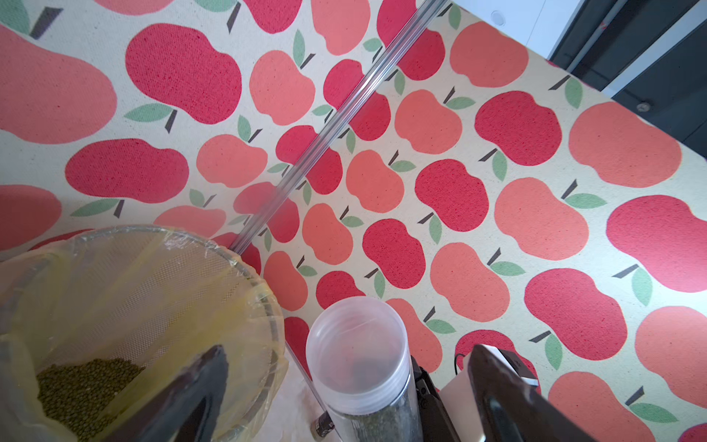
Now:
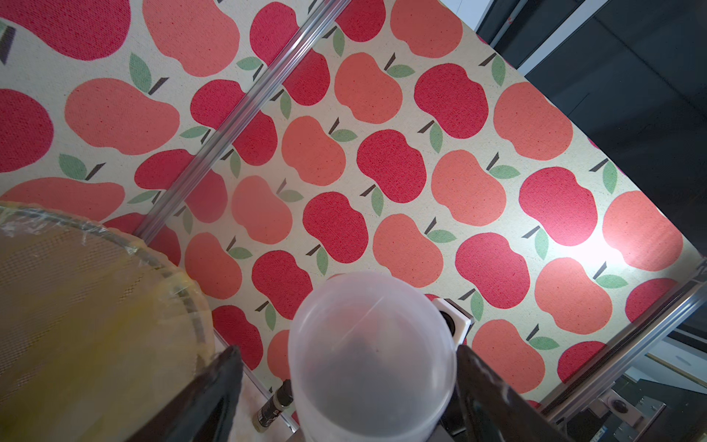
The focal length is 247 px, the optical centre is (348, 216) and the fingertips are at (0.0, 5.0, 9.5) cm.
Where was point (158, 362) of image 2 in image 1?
[246, 351]
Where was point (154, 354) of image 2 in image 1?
[243, 345]
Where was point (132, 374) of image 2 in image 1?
[228, 357]
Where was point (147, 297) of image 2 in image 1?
[241, 299]
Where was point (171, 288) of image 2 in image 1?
[256, 294]
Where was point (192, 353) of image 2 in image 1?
[268, 348]
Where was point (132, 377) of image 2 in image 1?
[228, 359]
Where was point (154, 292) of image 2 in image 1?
[245, 297]
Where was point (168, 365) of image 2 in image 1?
[252, 355]
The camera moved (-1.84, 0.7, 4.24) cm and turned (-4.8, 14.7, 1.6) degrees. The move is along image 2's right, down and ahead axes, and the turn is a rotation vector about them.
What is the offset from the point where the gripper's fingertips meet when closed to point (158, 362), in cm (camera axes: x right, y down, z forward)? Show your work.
In image 1: (246, 351)
Lens distortion: small, but non-square pixels can throw off triangulation
Depth ≈ 22.5 cm
Right of the camera ≈ -17.3 cm
Down from the camera ≈ 12.5 cm
Offset = (right, down, depth) − fingertips = (-17.3, 12.5, 22.5) − (0.0, 5.0, 9.5) = (-17.3, 7.5, 13.0) cm
Between the fingers? no
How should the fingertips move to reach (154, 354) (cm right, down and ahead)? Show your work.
In image 1: (243, 345)
Lens distortion: small
With the camera's turn undone = (243, 345) rotated by (4.8, -14.7, -1.6) degrees = (168, 341)
Shift in x = 168 − 154 = 14 px
Pixels from centre = 168 − 348 = -180 px
Depth = (focal length × move right − pixels from centre × move ahead) / shift = (247 × (-1.84) − (-180) × 4.24) / 14 = (-454.48 − (-763.2)) / 14 = 308.72 / 14 = 22.1 cm
Right of the camera ≈ -17.4 cm
Down from the camera ≈ 11.6 cm
Offset = (right, down, depth) − fingertips = (-17.4, 11.6, 22.1) − (0.0, 5.0, 9.5) = (-17.4, 6.6, 12.6) cm
Between the fingers? no
